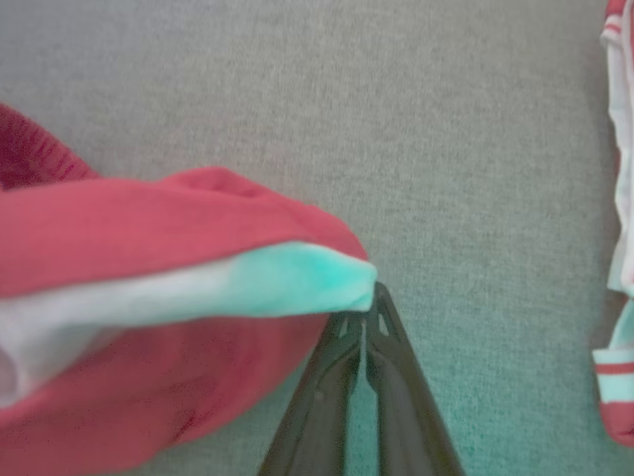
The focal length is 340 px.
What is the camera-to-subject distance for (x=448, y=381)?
0.369 feet

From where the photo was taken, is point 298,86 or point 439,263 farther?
point 298,86

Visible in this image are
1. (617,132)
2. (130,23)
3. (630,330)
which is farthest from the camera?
(130,23)

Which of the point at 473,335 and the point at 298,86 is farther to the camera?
the point at 298,86

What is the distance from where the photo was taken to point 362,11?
0.183m

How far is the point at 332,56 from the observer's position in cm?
17.0

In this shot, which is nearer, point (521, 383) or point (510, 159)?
point (521, 383)

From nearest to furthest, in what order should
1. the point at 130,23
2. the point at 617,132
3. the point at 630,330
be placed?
the point at 630,330 → the point at 617,132 → the point at 130,23

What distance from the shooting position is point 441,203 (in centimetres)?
13.6

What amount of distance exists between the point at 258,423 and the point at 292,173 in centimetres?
9.8

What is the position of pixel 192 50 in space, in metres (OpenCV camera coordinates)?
(-0.060, -0.091, 0.178)

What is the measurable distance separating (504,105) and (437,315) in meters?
0.107

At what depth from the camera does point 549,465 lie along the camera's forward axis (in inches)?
3.95

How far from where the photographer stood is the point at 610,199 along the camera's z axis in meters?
0.131

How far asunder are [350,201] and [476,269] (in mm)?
58

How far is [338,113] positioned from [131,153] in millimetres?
91

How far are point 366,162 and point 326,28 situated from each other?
0.083 meters

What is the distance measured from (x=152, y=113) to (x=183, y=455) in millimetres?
142

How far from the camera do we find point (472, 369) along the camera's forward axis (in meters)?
0.113

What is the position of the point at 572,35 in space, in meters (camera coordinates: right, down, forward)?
(0.139, -0.111, 0.172)

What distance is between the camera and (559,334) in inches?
4.47

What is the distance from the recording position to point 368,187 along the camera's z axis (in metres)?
0.141

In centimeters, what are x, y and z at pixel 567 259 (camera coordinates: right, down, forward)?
(10.1, 0.8, 12.3)
